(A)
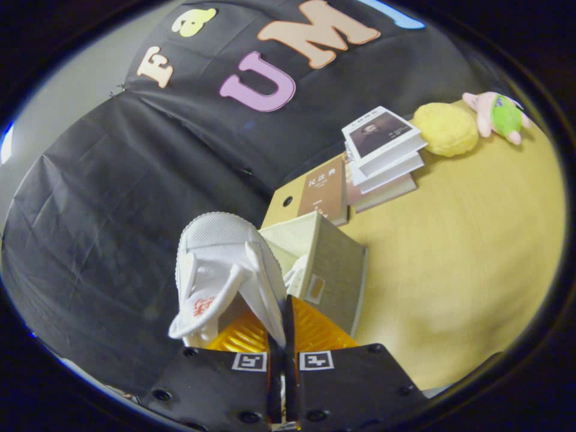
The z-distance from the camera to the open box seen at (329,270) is 277 mm.
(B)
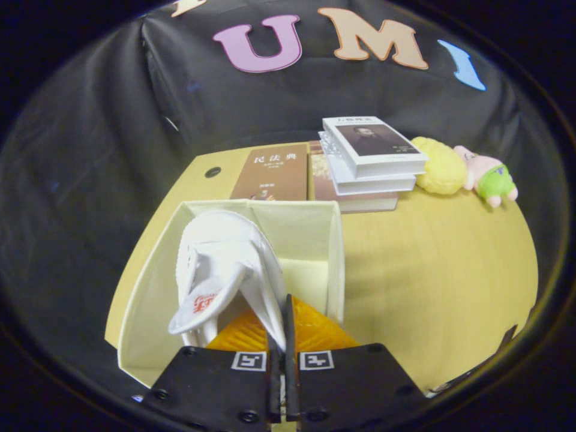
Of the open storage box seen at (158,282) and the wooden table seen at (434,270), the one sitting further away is the wooden table.
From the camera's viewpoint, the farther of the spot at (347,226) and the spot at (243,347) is the spot at (347,226).
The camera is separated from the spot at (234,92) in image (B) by 600 mm.
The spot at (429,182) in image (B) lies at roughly 349 mm from the camera.
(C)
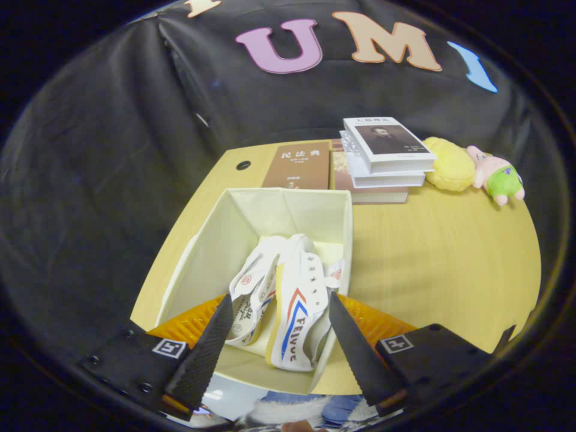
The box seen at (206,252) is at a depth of 260 mm.
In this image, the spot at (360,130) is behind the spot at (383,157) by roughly 102 mm.
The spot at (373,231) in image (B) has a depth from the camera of 346 mm.
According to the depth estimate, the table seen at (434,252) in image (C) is 307 mm from the camera.
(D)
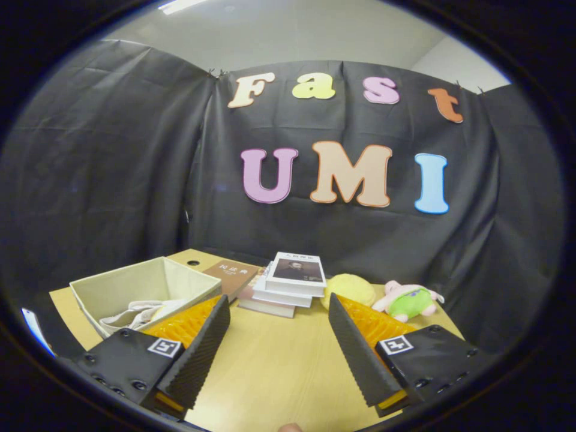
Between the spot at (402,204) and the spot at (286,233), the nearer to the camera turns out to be the spot at (402,204).
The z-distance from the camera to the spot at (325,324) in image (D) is 439 mm.
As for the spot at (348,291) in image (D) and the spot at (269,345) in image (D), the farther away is the spot at (348,291) in image (D).
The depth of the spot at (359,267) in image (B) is 301 mm.
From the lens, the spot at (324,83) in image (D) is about 850 mm away.
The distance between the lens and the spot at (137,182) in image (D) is 753 mm.
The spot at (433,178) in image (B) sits 336 mm from the camera.
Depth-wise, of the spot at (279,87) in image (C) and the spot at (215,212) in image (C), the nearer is the spot at (215,212) in image (C).
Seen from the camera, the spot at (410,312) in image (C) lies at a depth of 247 mm.
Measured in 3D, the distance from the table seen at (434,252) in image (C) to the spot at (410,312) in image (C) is 148 mm.
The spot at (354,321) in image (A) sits 288 mm from the camera.
